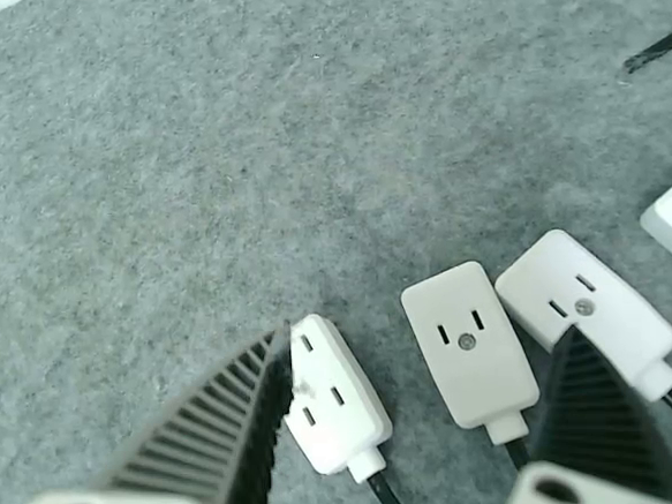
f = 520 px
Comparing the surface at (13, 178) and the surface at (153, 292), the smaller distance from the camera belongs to the surface at (153, 292).
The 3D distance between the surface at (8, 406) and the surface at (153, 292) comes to eight centimetres.
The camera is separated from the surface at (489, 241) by nineteen centimetres.
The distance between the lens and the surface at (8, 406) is twenty-two centimetres.
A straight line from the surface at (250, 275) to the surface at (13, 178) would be fifteen centimetres long.
